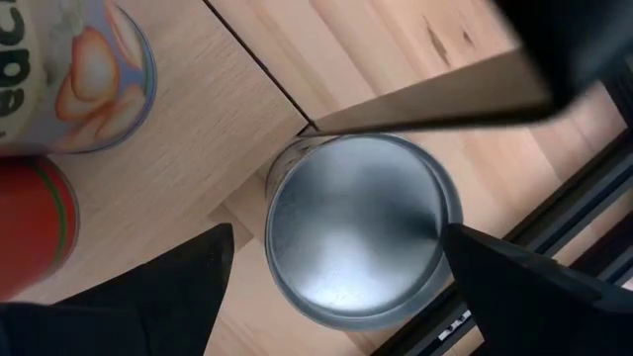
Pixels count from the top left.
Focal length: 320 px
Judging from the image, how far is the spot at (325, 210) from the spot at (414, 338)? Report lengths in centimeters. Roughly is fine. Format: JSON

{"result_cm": 15}

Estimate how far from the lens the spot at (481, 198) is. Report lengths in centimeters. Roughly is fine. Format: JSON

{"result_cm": 22}

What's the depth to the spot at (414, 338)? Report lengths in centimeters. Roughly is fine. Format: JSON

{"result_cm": 21}

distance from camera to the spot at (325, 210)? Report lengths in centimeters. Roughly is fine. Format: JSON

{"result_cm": 12}

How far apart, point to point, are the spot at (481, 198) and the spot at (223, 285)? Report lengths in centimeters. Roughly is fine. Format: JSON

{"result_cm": 19}

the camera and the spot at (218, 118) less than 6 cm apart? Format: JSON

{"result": false}

